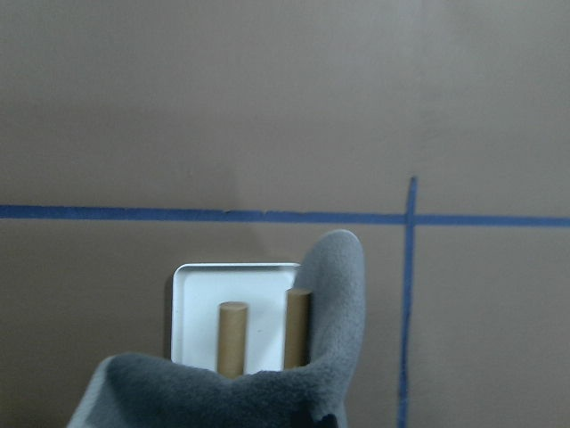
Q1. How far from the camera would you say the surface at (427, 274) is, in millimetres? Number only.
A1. 381

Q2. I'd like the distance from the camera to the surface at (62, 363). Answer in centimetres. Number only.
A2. 31.8

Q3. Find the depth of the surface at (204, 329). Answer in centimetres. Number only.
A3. 33.8

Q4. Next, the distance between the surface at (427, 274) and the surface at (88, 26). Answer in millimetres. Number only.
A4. 350

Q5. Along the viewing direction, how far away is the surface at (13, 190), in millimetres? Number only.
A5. 307

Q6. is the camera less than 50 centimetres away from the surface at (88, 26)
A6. yes

